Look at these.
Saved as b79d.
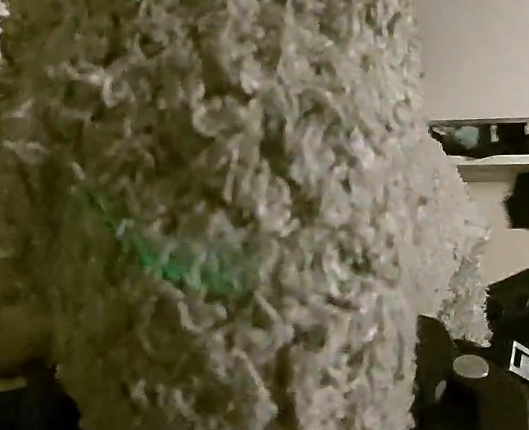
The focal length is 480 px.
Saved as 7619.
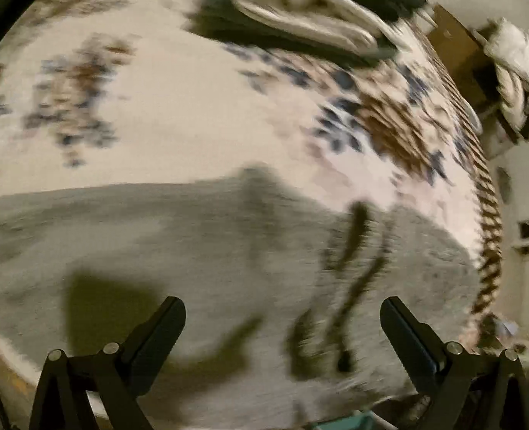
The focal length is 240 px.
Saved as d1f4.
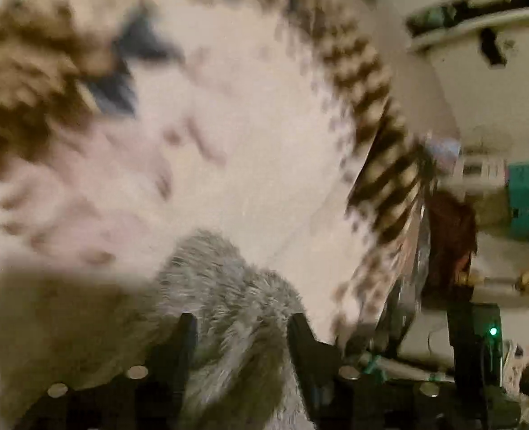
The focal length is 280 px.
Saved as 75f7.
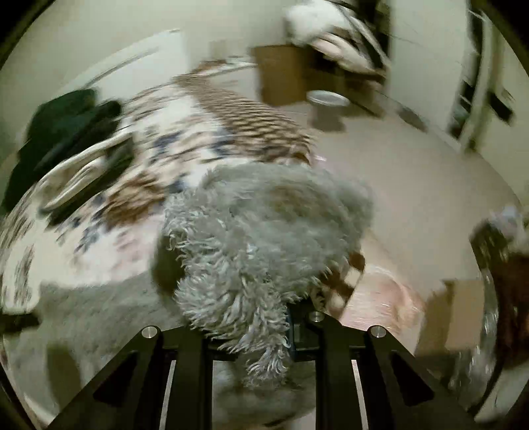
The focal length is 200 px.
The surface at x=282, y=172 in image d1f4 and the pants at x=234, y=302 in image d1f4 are 0.11 m apart.
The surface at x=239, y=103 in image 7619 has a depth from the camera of 0.24 m.
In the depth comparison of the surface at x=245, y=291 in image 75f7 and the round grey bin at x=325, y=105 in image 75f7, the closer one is the surface at x=245, y=291 in image 75f7.
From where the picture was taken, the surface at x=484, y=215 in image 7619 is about 0.33 m away.
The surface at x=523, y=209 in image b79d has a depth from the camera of 2.58 m.
